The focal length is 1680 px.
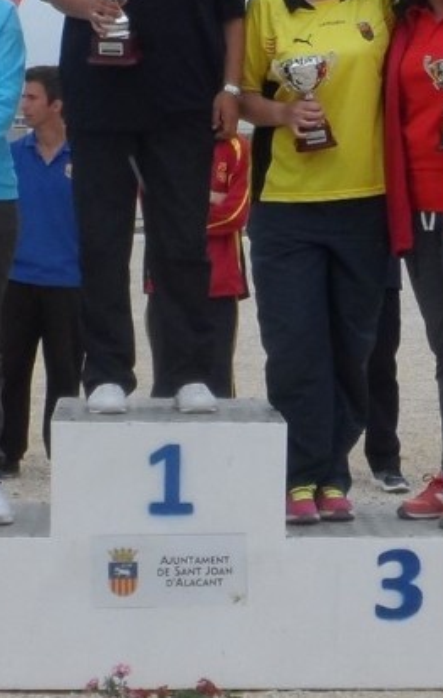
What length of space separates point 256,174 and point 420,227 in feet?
1.70

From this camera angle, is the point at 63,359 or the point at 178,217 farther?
the point at 63,359

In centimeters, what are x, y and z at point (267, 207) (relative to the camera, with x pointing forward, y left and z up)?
(496, -14, 42)

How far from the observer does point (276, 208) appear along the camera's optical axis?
494cm

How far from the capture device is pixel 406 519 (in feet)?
16.5

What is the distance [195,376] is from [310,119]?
860 millimetres

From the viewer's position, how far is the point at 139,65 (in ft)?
15.6

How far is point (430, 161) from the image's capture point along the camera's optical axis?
483cm

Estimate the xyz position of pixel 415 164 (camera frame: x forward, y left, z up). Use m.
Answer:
(4.85, -0.56, 0.53)

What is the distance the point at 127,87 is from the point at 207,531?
128cm

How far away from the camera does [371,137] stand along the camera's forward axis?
4.92 m

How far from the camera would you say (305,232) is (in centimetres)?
490

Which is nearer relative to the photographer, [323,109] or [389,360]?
[323,109]

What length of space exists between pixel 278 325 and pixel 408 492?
8.98 ft

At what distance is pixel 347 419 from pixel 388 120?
3.07ft

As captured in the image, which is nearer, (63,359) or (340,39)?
(340,39)

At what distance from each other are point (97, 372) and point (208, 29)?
3.47 ft

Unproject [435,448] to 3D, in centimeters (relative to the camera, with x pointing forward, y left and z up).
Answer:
(892, -113, -53)

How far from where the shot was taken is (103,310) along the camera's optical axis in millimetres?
4968

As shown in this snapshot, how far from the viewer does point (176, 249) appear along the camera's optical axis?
16.1ft

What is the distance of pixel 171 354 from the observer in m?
5.04
